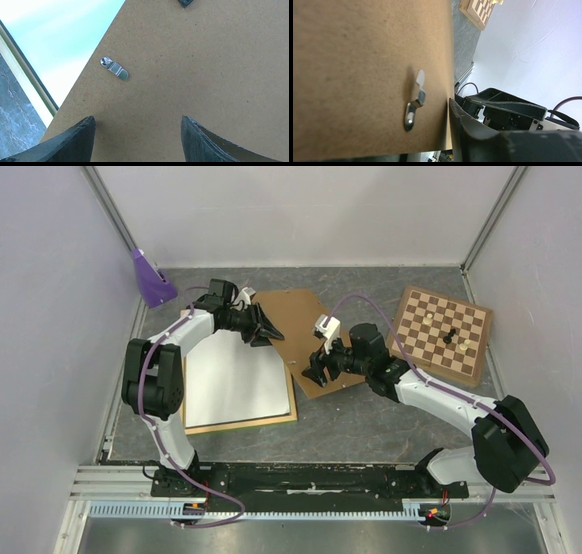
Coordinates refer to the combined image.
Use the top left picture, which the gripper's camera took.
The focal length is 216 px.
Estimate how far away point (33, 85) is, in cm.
30.9
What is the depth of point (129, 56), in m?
0.166
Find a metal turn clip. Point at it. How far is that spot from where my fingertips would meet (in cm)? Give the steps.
Where the fingertips would meet: at (137, 120), depth ≈ 14.9 cm
Metal turn clip: at (114, 69), depth ≈ 15.8 cm
Forward = object depth - fingertip depth = 15.8 - 14.9 = 0.9 cm
Right of the fingertips ≈ -1.6 cm
Down from the fingertips ≈ -3.7 cm
Distance = sqrt(forward^2 + right^2 + down^2) = sqrt(0.9^2 + (-1.6)^2 + (-3.7)^2) = 4.1 cm
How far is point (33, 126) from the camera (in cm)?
30.9
